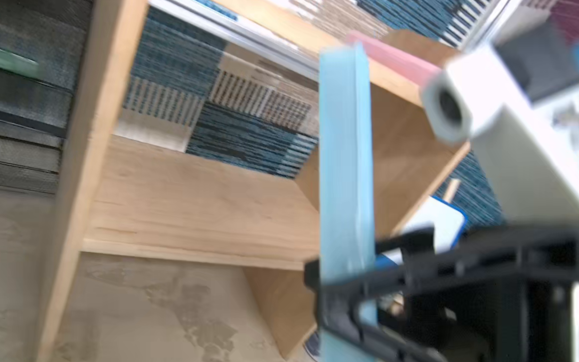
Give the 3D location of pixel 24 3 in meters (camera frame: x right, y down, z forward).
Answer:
(-0.367, -0.232, 0.409)

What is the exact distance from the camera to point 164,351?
0.444 m

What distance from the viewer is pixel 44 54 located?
0.449 m

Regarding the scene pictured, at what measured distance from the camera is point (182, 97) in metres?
0.625

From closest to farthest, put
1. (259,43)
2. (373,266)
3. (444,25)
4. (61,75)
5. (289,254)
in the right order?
(373,266) < (289,254) < (61,75) < (259,43) < (444,25)

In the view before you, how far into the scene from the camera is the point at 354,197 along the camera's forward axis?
144 millimetres

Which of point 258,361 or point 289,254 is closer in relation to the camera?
point 289,254

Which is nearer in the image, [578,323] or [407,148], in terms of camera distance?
[578,323]

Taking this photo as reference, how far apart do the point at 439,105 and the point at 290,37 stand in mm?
116

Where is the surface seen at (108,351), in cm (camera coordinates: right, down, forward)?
(-24.1, 21.5, 39.6)

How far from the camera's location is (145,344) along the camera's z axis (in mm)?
436

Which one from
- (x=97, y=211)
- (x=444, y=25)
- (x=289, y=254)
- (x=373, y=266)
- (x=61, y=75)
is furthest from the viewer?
(x=444, y=25)

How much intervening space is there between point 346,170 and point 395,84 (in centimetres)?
20.6

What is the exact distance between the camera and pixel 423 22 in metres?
0.805

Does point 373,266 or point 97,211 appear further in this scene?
point 97,211

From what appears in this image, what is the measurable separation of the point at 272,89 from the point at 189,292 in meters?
0.412

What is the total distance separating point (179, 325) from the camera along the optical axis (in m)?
0.493

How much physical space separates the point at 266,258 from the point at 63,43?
42.4cm

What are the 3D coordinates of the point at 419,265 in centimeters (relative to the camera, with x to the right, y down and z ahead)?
(4.2, 2.7, 12.4)

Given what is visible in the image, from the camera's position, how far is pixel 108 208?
0.298 m

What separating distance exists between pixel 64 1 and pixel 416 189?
0.532 meters

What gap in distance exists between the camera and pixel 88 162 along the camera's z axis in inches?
8.60

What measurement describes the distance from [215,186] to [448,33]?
67.3cm
